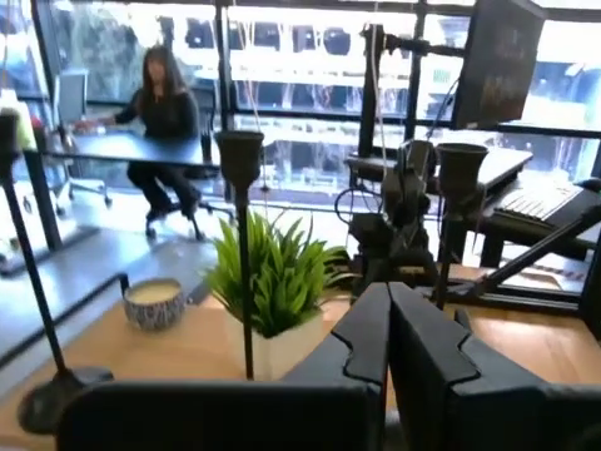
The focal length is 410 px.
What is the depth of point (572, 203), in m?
1.162
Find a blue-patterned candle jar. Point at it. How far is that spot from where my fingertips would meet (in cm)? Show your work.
Where the fingertips would meet: at (384, 300), depth ~ 11.0 cm
Blue-patterned candle jar: at (152, 296), depth ~ 43.1 cm
Ahead = object depth - fingertip depth = 43.1 - 11.0 = 32.1 cm
Right of the fingertips ~ -21.8 cm
Down from the fingertips ~ 5.2 cm
Total distance = sqrt(ahead**2 + right**2 + down**2) = sqrt(32.1**2 + (-21.8)**2 + 5.2**2) = 39.1 cm
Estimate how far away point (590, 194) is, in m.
1.272
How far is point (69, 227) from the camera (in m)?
3.125
